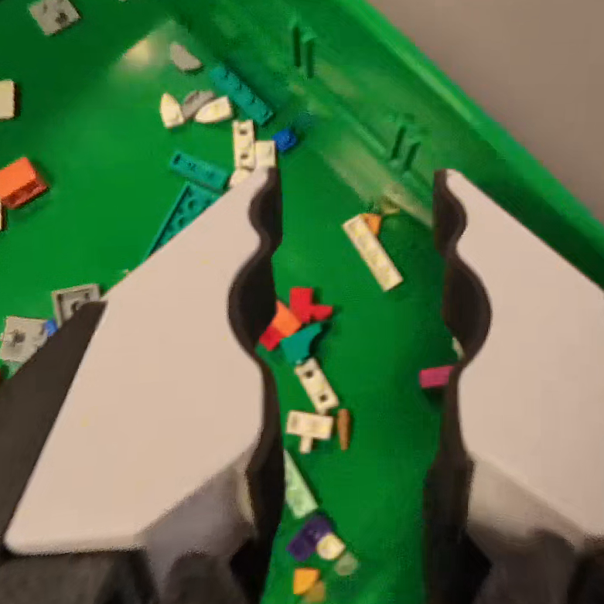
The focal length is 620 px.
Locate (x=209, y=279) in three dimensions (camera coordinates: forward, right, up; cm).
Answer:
(10.1, -1.4, 0.4)

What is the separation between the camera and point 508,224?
10.9cm

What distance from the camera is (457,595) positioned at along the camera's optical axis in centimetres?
21.1

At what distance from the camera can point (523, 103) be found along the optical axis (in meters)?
0.260

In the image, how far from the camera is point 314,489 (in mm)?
244

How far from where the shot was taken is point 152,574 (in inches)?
2.70

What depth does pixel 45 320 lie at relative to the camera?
0.251 metres

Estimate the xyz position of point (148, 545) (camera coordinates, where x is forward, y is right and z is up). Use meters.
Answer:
(0.067, -0.015, -0.024)

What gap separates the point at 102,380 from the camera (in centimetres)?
8.5

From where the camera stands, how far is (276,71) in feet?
0.745

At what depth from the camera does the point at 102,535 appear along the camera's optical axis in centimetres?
6.8
